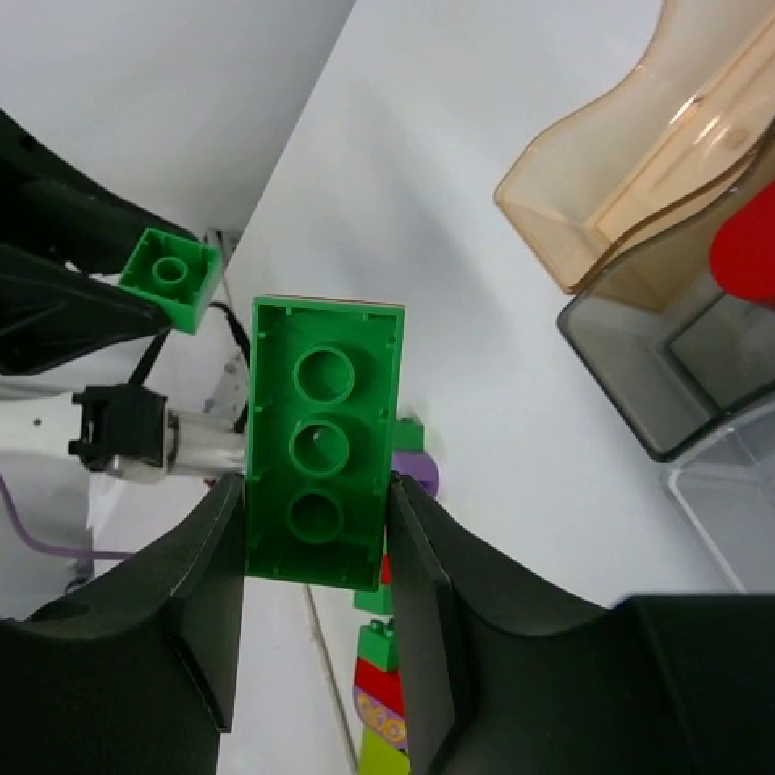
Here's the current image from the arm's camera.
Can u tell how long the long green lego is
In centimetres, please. 6.2cm.
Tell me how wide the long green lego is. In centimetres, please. 3.1cm.
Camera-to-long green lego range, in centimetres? 13.8cm.
